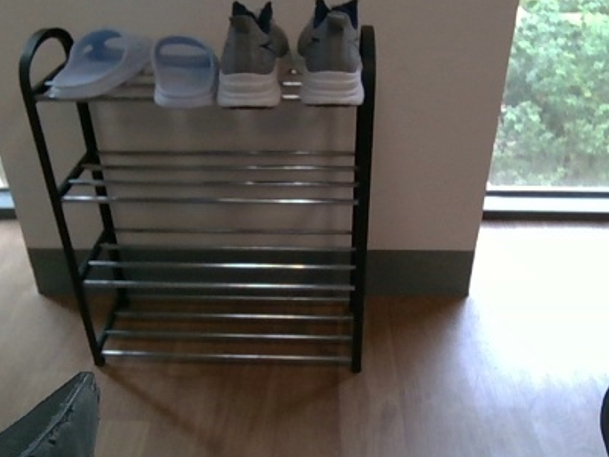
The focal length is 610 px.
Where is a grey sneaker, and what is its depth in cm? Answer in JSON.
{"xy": [256, 60], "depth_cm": 82.2}
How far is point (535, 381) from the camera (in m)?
1.091
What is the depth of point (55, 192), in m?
1.012
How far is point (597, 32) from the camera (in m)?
1.378
